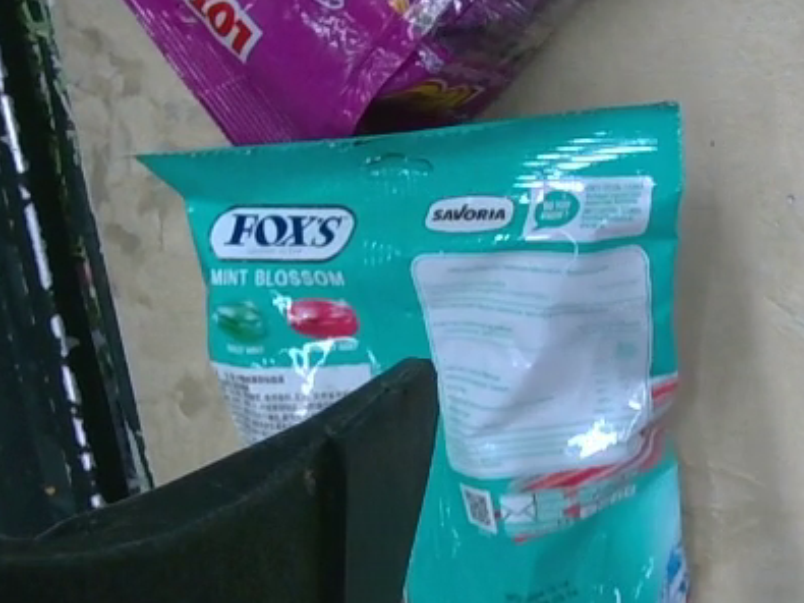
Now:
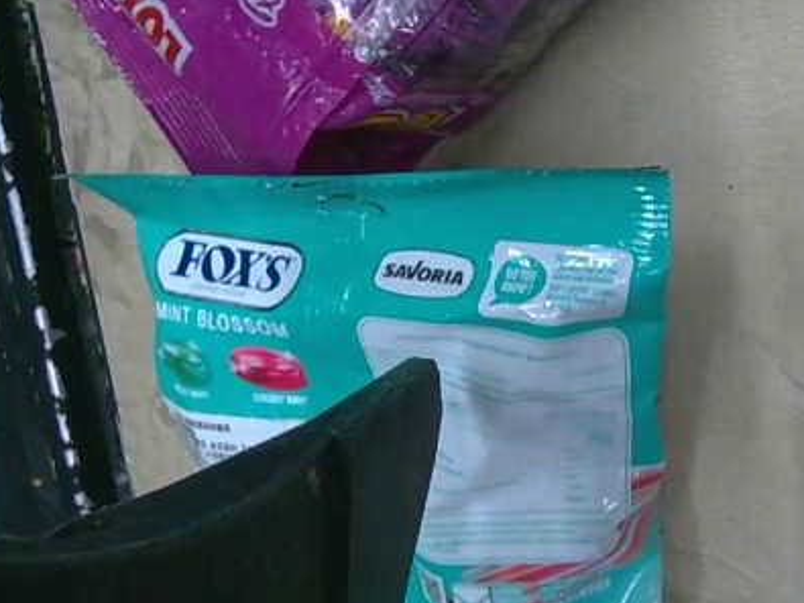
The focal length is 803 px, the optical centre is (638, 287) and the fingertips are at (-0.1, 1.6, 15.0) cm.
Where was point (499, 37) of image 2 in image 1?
[526, 16]
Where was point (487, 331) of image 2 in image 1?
[530, 254]
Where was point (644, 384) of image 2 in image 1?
[661, 296]
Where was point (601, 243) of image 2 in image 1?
[624, 171]
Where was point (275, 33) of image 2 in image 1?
[342, 14]
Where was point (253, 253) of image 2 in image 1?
[304, 218]
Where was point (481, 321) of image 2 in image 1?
[524, 246]
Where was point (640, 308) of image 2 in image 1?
[658, 226]
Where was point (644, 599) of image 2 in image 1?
[665, 502]
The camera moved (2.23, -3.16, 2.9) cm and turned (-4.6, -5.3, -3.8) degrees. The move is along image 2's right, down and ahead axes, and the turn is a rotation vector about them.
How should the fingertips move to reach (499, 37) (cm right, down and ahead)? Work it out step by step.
Match in image 1: (526, 16)
Lens distortion: small
With the camera's turn undone = (526, 16) rotated by (4.6, 5.3, 3.8) degrees = (619, -60)
Shift in x = 619 - 499 = 120 px
Pixels from centre = 619 - 638 = -19 px
Depth = (focal length * move right - pixels from centre * move ahead) / shift = (803 * 2.23 - (-19) * 2.9) / 120 = (1790.69 - (-55.1)) / 120 = 1845.79 / 120 = 15.4 cm
Right of the camera = (x - centre x) * depth / focal length = (499 - 638) * 15.4 / 803 = -2.7 cm
Down from the camera = (y - centre y) * depth / focal length = (37 - 287) * 15.4 / 803 = -4.8 cm
From the fingertips = (right, down, depth) - fingertips = (-2.7, -4.8, 15.4) - (-0.1, 1.6, 15.0) = (-2.6, -6.4, 0.4) cm
Is that point where the fingertips would close? no
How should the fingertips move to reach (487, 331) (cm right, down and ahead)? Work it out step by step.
Match in image 1: (530, 254)
Lens distortion: small
With the camera's turn undone = (530, 254) rotated by (4.6, 5.3, 3.8) degrees = (609, 185)
Shift in y = 185 - 331 = -146 px
Pixels from centre = 185 - 287 = -102 px
Depth = (focal length * move down - pixels from centre * move ahead) / shift = (803 * (-3.16) - (-102) * 2.9) / (-146) = (-2537.48 - (-295.8)) / (-146) = -2241.68 / (-146) = 15.4 cm
Right of the camera = (x - centre x) * depth / focal length = (487 - 638) * 15.4 / 803 = -2.9 cm
Down from the camera = (y - centre y) * depth / focal length = (331 - 287) * 15.4 / 803 = 0.8 cm
From the fingertips = (right, down, depth) - fingertips = (-2.9, 0.8, 15.4) - (-0.1, 1.6, 15.0) = (-2.8, -0.8, 0.4) cm
Is that point where the fingertips would close? maybe
